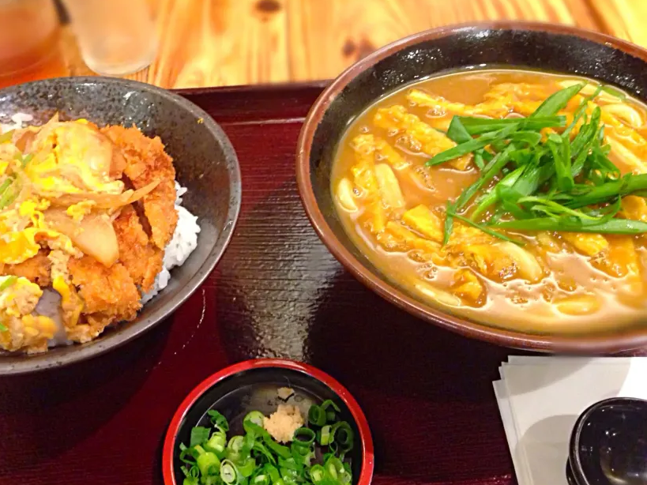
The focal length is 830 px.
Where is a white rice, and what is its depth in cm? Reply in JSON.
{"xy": [173, 248], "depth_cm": 39.6}
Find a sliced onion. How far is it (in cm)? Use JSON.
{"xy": [88, 234], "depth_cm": 36.4}
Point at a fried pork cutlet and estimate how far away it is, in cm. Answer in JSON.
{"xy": [146, 173], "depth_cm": 39.9}
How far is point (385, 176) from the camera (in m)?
0.400
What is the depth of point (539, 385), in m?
0.361
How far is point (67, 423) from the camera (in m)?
0.372
